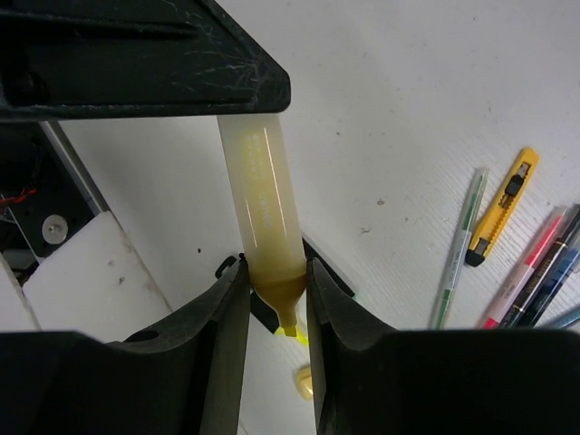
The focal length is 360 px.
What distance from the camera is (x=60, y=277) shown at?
35.2 cm

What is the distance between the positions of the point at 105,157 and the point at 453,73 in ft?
1.091

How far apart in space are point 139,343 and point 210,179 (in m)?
0.274

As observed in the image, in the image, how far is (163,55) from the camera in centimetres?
10.3

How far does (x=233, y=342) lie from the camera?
0.324ft

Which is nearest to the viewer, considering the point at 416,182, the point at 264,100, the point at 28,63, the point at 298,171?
the point at 28,63

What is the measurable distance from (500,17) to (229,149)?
28.7 cm

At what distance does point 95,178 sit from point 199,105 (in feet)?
0.983

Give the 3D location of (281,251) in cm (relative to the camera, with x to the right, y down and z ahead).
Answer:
(-0.4, 1.2, 13.8)

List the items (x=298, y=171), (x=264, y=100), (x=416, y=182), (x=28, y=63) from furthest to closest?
(x=298, y=171)
(x=416, y=182)
(x=264, y=100)
(x=28, y=63)

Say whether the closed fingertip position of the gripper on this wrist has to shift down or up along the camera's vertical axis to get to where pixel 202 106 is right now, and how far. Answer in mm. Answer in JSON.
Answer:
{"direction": "up", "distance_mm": 54}

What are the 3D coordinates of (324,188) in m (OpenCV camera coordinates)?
(0.028, -0.028, 0.309)

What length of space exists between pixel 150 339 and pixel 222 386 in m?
0.023

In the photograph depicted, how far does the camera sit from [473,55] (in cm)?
29.5

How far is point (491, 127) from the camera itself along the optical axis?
28.7cm

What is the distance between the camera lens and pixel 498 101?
287 millimetres

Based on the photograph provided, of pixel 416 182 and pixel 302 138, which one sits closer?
pixel 416 182

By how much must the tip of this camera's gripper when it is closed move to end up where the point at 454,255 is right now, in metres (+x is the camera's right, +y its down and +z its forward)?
(0.131, 0.008, 0.127)

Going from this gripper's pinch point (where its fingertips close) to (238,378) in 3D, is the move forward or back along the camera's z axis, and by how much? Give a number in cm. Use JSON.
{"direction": "back", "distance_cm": 3.9}

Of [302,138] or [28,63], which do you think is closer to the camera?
[28,63]

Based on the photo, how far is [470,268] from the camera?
280mm

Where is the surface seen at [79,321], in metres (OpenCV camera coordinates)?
(-0.206, 0.098, 0.343)

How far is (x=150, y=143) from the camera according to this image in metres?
0.347

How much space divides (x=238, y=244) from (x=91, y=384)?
28.4 centimetres

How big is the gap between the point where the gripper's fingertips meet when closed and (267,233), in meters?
0.019

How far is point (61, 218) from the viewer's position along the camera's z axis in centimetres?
35.3

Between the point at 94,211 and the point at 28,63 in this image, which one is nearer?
the point at 28,63
